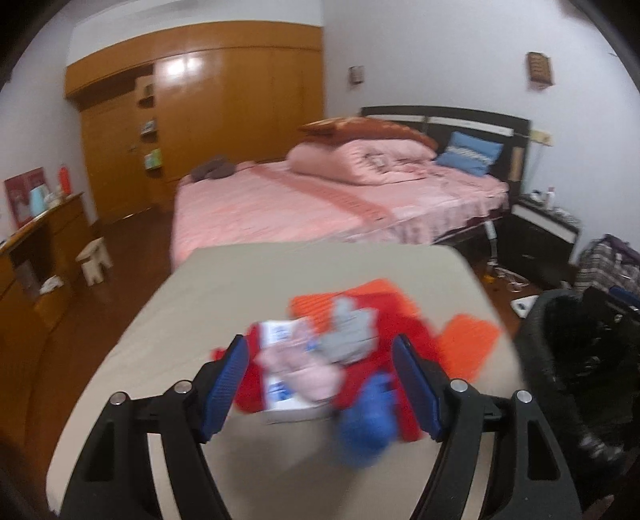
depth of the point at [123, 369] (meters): 0.228
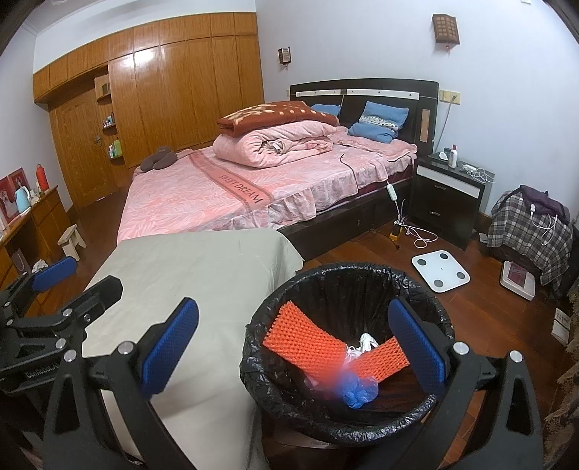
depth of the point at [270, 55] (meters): 2.638
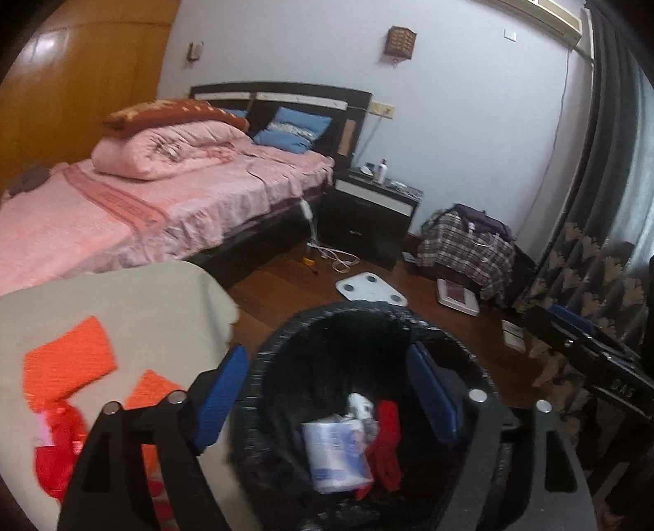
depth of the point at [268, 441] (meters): 0.171
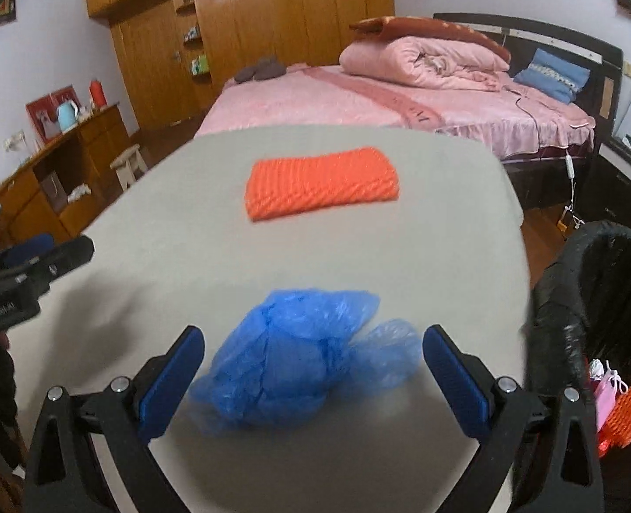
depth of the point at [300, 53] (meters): 2.441
